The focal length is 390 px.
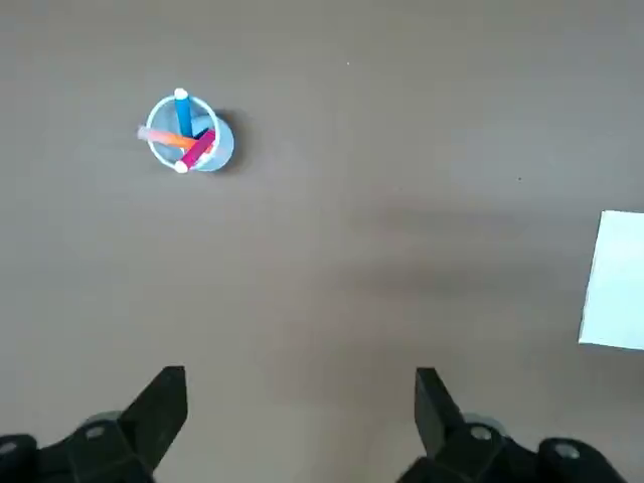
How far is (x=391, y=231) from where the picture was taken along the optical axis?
1.933 feet

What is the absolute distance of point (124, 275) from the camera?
60.0cm

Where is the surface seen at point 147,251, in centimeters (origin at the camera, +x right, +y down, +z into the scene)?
(-26.9, 0.6, 59.4)

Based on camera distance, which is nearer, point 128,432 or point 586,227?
point 128,432

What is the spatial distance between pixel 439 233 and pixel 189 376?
0.453 metres

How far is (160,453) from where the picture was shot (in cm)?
12.0

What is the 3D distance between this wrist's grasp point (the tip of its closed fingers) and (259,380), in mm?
507

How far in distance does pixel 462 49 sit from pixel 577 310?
0.432 metres

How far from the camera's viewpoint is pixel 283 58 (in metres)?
0.551

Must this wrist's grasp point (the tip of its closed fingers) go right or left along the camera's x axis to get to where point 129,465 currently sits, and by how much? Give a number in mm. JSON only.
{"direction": "left", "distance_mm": 31}

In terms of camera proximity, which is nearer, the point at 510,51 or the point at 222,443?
the point at 510,51

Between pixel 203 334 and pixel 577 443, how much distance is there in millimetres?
588

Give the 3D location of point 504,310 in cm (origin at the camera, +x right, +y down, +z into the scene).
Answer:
(28.2, 9.9, 60.7)

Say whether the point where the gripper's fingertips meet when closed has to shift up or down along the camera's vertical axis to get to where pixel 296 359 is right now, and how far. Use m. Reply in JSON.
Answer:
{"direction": "down", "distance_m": 0.128}

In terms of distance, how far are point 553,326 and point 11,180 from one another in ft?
2.820

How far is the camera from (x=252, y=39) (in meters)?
0.547

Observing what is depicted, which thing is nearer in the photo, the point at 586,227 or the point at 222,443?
the point at 586,227

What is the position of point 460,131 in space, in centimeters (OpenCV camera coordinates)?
(19.9, -16.9, 56.6)

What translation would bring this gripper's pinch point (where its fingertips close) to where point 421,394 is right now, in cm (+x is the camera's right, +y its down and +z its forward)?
(4.0, -0.2, -2.8)

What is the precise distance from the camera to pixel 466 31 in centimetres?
54.5

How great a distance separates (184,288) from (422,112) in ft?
1.453

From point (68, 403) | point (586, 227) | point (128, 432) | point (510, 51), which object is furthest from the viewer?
point (68, 403)

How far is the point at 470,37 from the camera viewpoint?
1.790 ft

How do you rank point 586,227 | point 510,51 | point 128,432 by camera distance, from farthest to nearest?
point 586,227 → point 510,51 → point 128,432

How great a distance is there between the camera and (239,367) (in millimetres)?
622

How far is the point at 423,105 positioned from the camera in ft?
1.839

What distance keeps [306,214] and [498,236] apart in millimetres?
293
